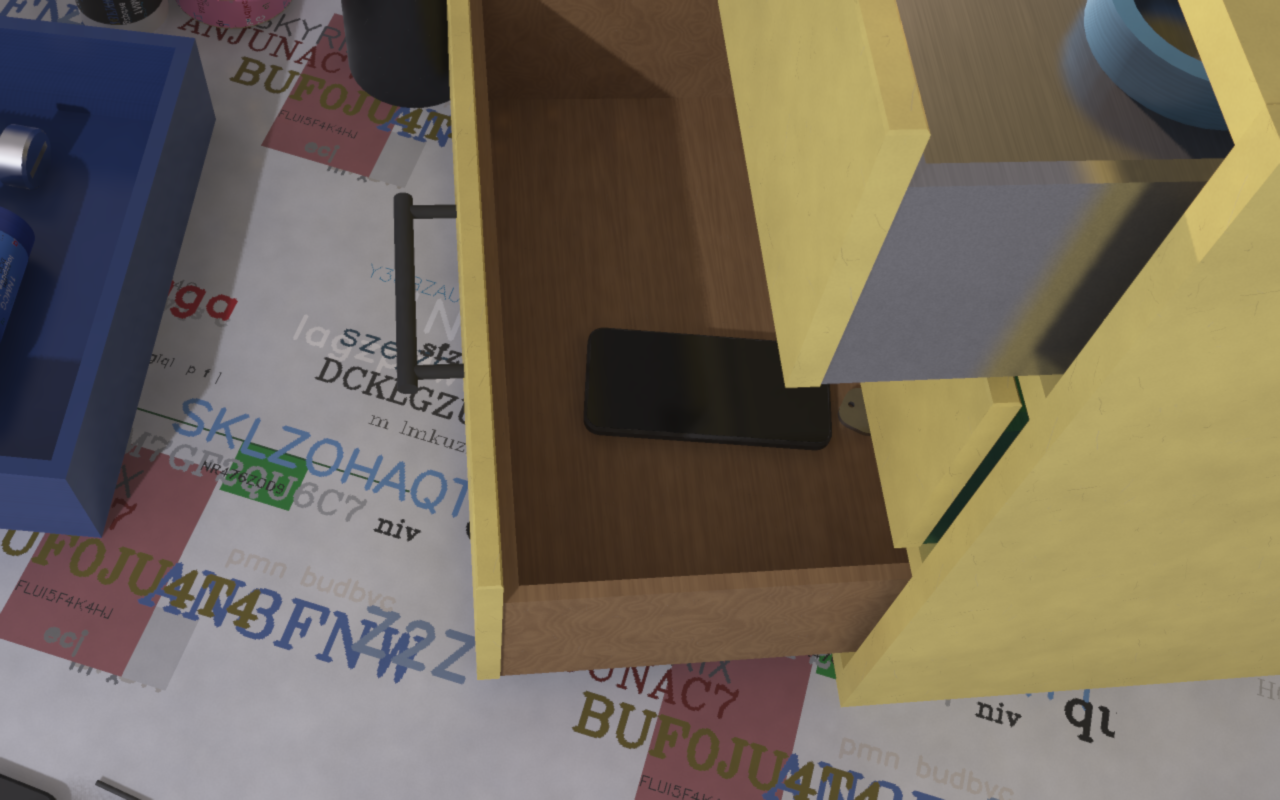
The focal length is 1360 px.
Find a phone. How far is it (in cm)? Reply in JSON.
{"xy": [699, 391], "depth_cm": 80.0}
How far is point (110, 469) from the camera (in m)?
0.751
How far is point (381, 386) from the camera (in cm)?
81.1
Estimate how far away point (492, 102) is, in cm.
90.1
